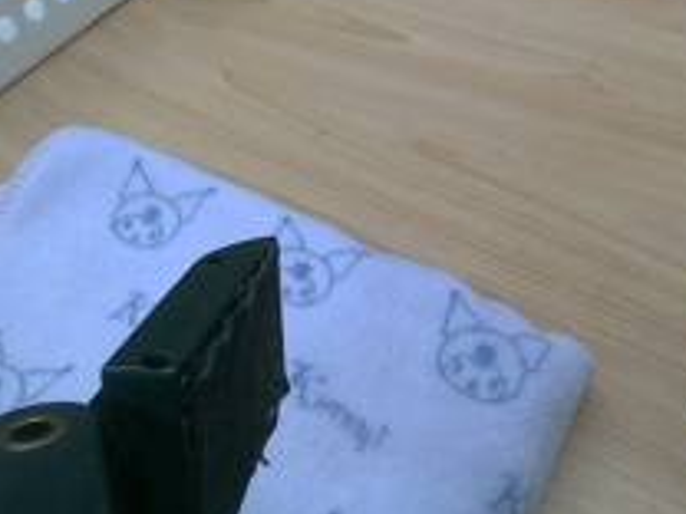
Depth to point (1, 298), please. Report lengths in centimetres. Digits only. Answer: 20.0
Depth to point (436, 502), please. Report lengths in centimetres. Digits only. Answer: 15.0
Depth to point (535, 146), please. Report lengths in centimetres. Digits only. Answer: 24.4
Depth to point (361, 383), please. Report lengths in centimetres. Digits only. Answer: 16.5
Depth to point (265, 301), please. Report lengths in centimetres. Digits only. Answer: 9.5
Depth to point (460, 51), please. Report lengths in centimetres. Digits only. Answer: 28.3
